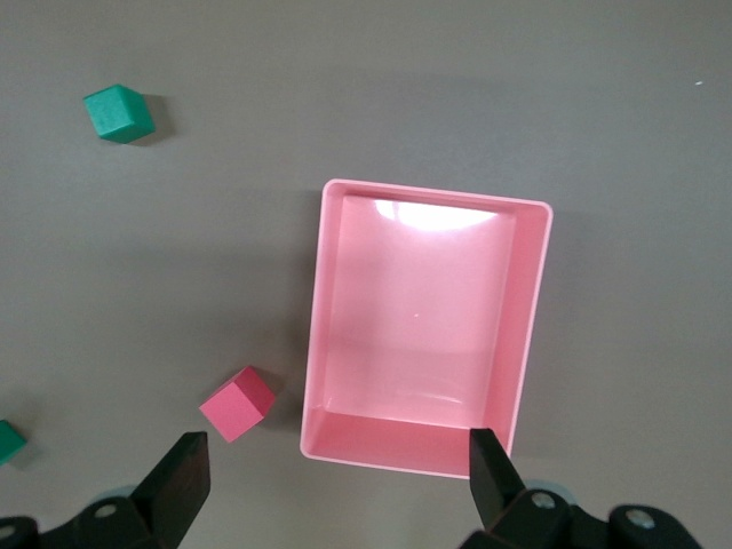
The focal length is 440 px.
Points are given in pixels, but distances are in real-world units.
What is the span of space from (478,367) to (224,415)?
13.09 inches

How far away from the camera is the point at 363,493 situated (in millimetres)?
628

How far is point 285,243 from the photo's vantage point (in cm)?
57.8

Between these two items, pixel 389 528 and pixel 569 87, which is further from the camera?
pixel 389 528

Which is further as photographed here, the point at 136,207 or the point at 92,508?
the point at 136,207

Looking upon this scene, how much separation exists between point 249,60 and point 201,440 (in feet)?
1.693

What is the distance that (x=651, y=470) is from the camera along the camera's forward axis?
1.955 feet

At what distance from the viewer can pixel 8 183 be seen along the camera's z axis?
0.588 m

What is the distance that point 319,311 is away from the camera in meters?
0.516

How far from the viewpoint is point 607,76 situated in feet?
1.713

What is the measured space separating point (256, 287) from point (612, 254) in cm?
46.0

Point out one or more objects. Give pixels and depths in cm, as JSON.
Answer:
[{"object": "pink bin", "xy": [435, 196], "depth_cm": 49.5}]

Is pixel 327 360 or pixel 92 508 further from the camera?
pixel 327 360

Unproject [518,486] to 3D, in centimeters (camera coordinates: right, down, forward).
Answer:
(3.9, 5.4, 11.3)

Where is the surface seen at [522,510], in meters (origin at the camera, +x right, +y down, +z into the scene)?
(0.035, 0.054, 0.101)

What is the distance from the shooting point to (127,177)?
1.895ft

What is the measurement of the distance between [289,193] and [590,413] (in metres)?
0.493

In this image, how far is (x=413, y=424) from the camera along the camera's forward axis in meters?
0.598
